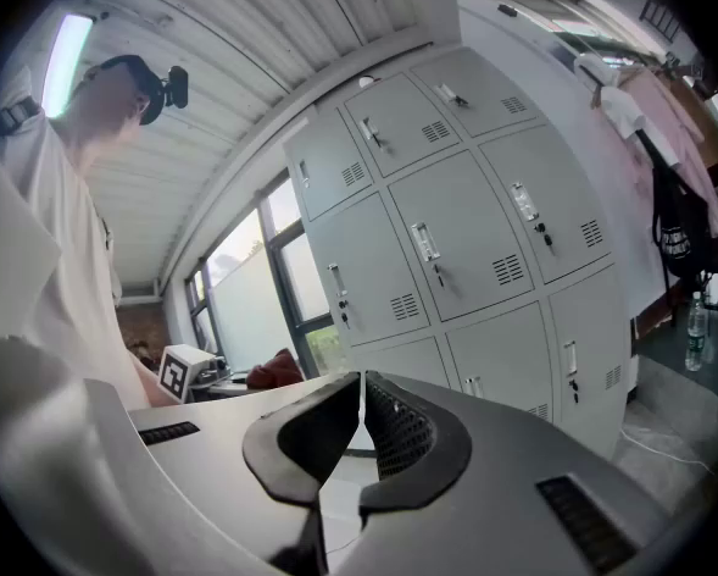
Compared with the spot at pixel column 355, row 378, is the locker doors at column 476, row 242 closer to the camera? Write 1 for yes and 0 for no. 0
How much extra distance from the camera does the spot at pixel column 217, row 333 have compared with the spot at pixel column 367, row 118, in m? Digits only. 2.308
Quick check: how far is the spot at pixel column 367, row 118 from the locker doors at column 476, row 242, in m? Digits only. 0.536
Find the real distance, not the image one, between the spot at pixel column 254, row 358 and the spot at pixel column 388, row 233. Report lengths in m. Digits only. 2.713
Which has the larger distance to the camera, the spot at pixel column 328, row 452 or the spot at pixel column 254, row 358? spot at pixel column 254, row 358
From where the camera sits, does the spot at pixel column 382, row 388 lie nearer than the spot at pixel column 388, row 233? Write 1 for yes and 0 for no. 1
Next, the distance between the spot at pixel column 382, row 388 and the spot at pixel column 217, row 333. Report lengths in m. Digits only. 3.810
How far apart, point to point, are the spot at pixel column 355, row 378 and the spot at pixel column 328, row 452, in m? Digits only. 0.041
